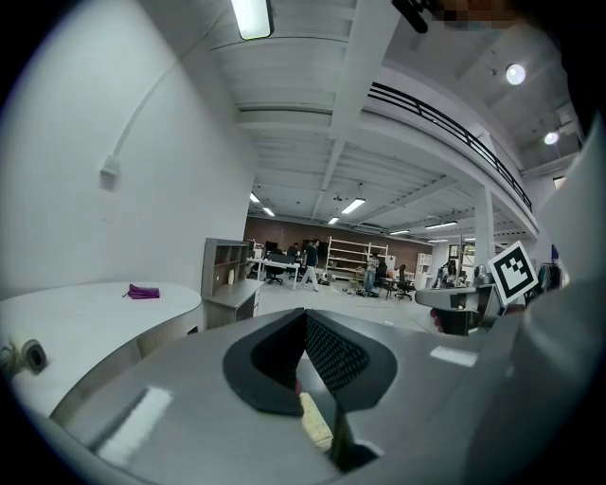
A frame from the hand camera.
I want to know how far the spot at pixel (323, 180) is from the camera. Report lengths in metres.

About 2.74 m

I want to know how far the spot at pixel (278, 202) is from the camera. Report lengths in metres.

About 4.43 m

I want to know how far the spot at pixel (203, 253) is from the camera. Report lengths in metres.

About 1.26 m

